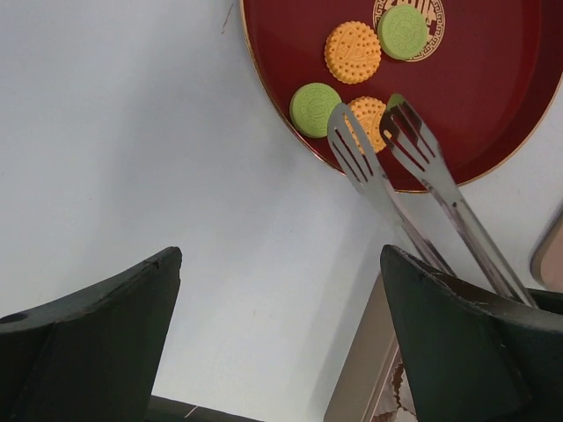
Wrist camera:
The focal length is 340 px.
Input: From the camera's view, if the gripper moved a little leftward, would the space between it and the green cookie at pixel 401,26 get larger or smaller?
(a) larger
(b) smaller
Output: a
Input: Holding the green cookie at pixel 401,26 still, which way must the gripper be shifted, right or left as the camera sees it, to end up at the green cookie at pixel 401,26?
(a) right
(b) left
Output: a
